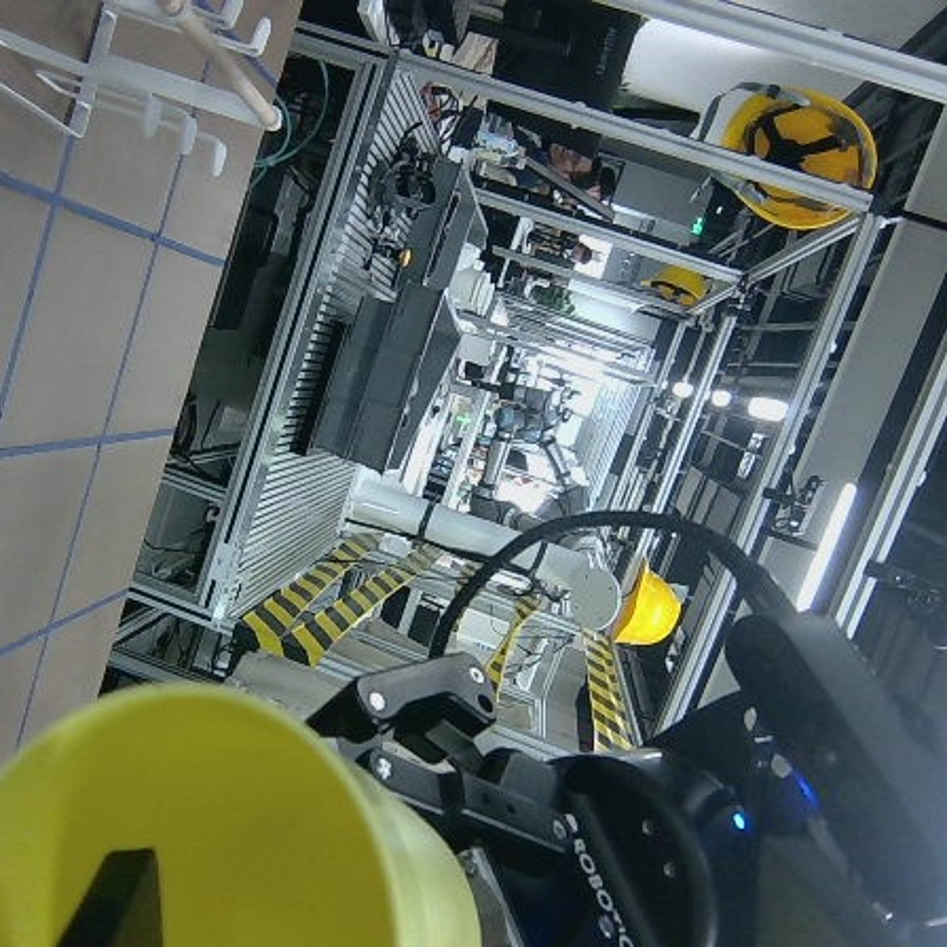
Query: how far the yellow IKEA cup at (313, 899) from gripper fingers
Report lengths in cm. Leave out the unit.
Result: 2.4
